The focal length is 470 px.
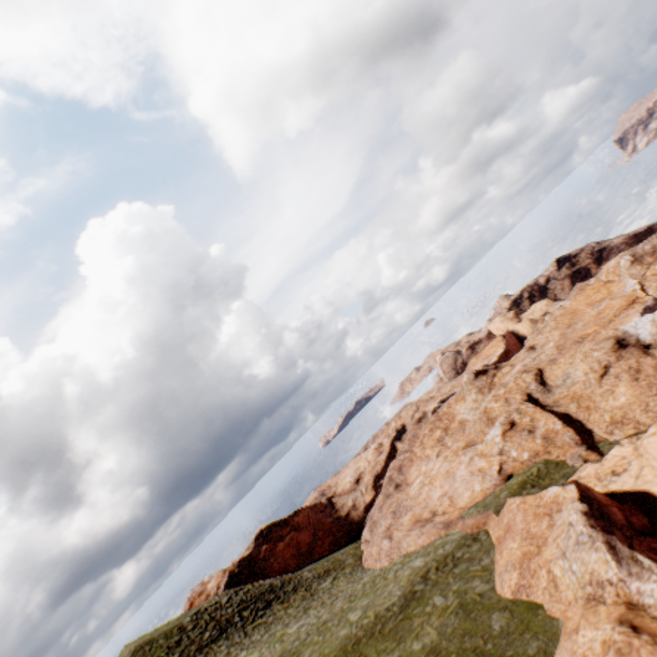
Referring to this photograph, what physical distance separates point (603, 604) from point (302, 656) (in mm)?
18715

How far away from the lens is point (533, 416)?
40.0 metres

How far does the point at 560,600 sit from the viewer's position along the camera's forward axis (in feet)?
61.2

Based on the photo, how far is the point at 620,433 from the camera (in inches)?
1291

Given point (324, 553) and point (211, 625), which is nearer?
point (211, 625)

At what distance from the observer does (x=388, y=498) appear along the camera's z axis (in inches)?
2117

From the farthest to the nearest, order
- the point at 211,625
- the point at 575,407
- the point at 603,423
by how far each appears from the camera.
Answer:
the point at 211,625
the point at 575,407
the point at 603,423

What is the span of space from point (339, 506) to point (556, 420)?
4454 cm

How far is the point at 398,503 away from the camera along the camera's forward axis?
1908 inches

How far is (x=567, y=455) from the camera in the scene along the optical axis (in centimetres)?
3320

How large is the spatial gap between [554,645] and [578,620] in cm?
117

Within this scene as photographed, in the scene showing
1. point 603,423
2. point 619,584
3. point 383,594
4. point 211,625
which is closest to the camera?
point 619,584

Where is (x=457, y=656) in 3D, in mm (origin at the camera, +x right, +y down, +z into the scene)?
(4950, 12529, 18951)

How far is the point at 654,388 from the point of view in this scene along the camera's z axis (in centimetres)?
3202

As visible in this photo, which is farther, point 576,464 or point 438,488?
point 438,488

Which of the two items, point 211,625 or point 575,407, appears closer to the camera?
point 575,407

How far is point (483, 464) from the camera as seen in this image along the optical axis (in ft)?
133

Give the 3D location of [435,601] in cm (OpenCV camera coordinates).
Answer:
(545, 1386, 2497)

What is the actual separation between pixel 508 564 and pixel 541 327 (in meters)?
51.3

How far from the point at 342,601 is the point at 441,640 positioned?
1649 cm

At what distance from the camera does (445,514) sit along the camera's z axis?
39161 mm

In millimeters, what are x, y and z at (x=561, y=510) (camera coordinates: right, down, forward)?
(10987, 8504, 22865)

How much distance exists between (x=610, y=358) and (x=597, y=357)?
148 cm
